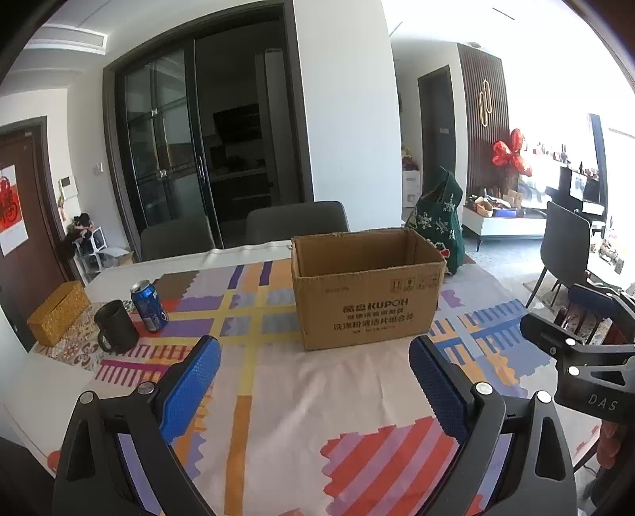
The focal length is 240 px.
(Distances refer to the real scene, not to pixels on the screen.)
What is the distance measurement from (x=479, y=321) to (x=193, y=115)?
1845 millimetres

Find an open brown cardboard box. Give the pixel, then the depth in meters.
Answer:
(369, 306), 0.351 meters

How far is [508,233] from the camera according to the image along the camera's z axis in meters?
1.990

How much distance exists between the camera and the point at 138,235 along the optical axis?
1.637 meters

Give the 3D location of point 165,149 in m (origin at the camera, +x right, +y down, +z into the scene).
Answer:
(-1.095, -0.879, 1.384)

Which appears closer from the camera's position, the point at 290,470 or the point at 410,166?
the point at 290,470

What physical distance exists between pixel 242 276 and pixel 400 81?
4.193 metres

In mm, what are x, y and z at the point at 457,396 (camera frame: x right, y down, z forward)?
(48, 43, 64)

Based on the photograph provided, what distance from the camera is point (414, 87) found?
2677 mm

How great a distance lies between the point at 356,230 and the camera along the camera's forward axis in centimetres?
163.0

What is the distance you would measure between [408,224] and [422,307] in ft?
0.899

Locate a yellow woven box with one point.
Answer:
(58, 314)

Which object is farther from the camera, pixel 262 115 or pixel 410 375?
pixel 262 115

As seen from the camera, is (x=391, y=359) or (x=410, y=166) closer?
(x=391, y=359)

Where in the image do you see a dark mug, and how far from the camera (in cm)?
[115,326], 37.4 cm

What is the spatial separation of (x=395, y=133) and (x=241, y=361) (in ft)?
4.999

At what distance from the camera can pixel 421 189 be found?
11.111 feet

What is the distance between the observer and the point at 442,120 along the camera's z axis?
2489 millimetres

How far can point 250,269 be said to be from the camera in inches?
26.84

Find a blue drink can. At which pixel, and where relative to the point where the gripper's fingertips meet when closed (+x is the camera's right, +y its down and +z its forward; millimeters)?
[149, 306], offset (-351, 42, 298)

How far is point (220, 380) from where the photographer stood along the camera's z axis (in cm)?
35.0
